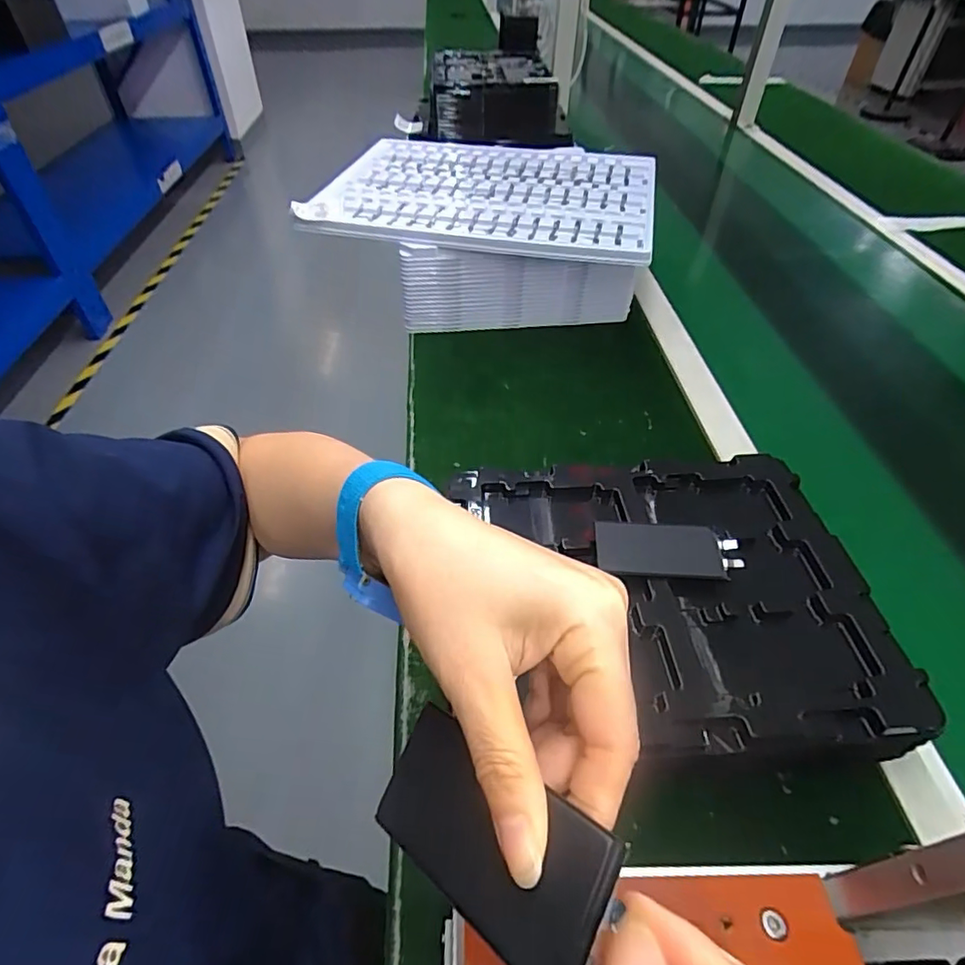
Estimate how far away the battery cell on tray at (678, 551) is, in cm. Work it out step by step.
Edge pixels: (596, 554), (742, 560)
Physical size ≈ 10.2 cm
Size in the image = √((742 − 596)² + (560 − 554)²) = 146 px
Focal length ≈ 550 px
Depth = focal length × physical size ÷ size in the image = 550 × 10.2 ÷ 146 = 38.4 cm
